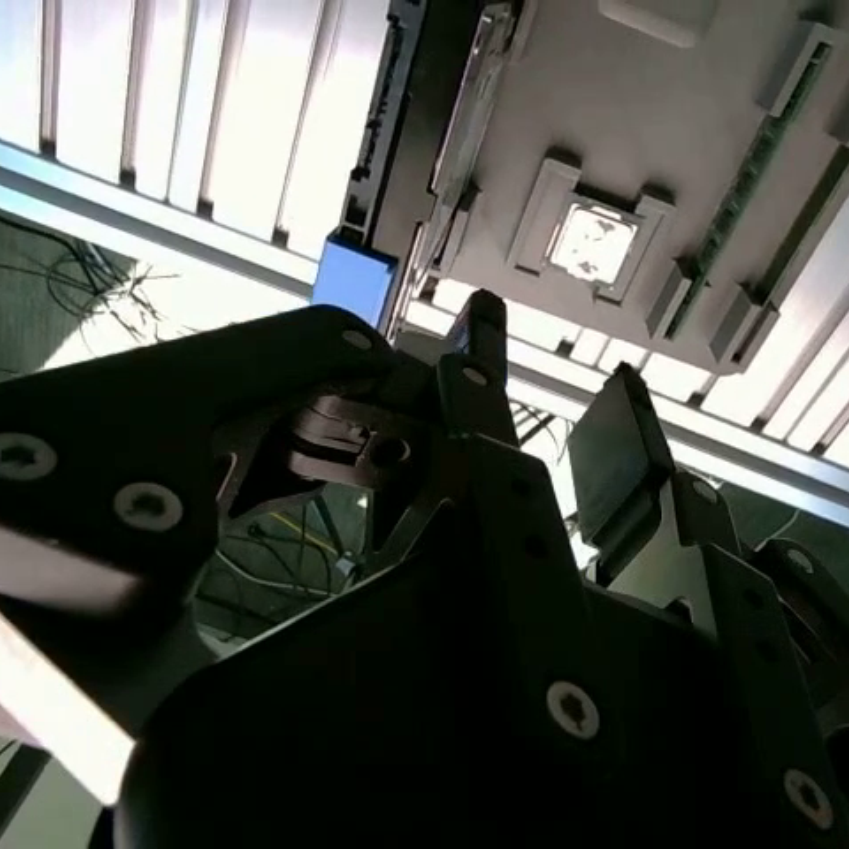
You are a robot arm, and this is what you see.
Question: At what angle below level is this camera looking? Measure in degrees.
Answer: 56

